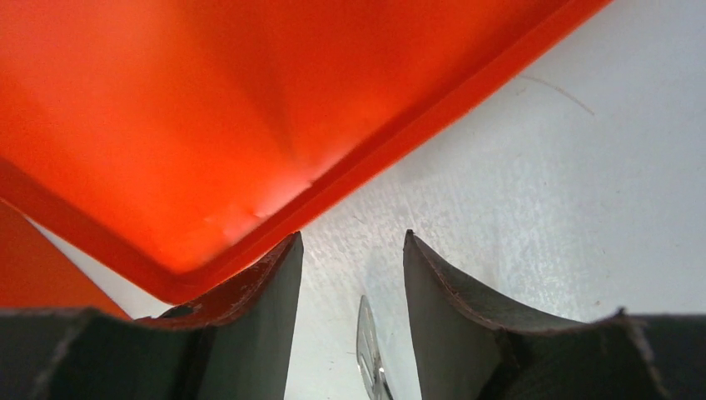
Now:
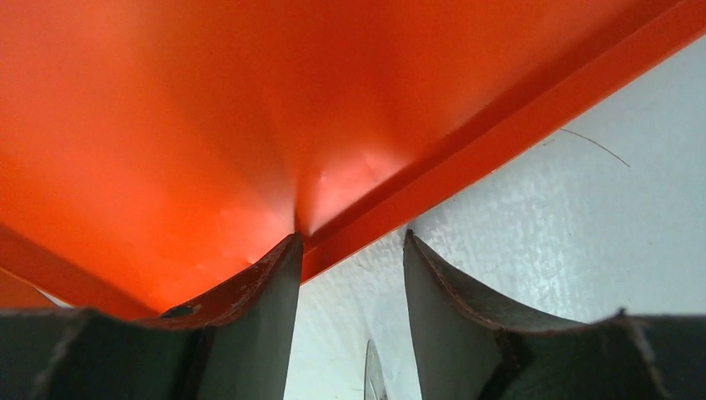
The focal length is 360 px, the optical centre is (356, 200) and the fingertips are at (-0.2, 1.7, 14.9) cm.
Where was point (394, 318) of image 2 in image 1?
[387, 273]
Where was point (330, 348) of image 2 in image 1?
[327, 307]
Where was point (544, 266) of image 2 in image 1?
[524, 216]
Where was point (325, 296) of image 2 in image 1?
[322, 250]
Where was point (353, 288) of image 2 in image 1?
[348, 241]
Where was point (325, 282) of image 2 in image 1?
[322, 236]
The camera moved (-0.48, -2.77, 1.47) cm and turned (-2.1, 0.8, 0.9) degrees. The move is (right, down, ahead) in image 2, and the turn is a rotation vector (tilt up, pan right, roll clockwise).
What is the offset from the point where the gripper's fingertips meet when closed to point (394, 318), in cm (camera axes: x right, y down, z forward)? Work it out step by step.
Match in image 1: (387, 273)
Lens distortion: small
Corrected for the turn = (387, 273) rotated by (2.1, -0.8, -0.9) degrees = (383, 259)
Disparity in y = 259 − 318 = -59 px
Pixels from centre = 259 − 200 = 59 px
Depth = (focal length × move down − pixels from centre × move ahead) ÷ disparity = (360 × (-2.77) − 59 × 1.47) ÷ (-59) = (-997.2 − 86.73) ÷ (-59) = -1083.93 ÷ (-59) = 18.4 cm
Right of the camera = (x − centre x) × depth ÷ focal length = (394 − 356) × 18.4 ÷ 360 = 1.9 cm
Down from the camera = (y − centre y) × depth ÷ focal length = (318 − 200) × 18.4 ÷ 360 = 6.0 cm
From the fingertips = (right, down, depth) − fingertips = (1.9, 6.0, 18.4) − (-0.2, 1.7, 14.9) = (2.1, 4.3, 3.5) cm
Between the fingers? no
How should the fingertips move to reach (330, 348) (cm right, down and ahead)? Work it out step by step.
Match in image 1: (327, 307)
Lens distortion: small
Corrected for the turn = (327, 307) rotated by (2.1, -0.8, -0.9) degrees = (324, 293)
Disparity in y = 293 − 348 = -55 px
Pixels from centre = 293 − 200 = 93 px
Depth = (focal length × move down − pixels from centre × move ahead) ÷ disparity = (360 × (-2.77) − 93 × 1.47) ÷ (-55) = (-997.2 − 136.71) ÷ (-55) = -1133.91 ÷ (-55) = 20.6 cm
Right of the camera = (x − centre x) × depth ÷ focal length = (330 − 356) × 20.6 ÷ 360 = -1.5 cm
Down from the camera = (y − centre y) × depth ÷ focal length = (348 − 200) × 20.6 ÷ 360 = 8.5 cm
From the fingertips = (right, down, depth) − fingertips = (-1.5, 8.5, 20.6) − (-0.2, 1.7, 14.9) = (-1.3, 6.8, 5.7) cm
Between the fingers? no
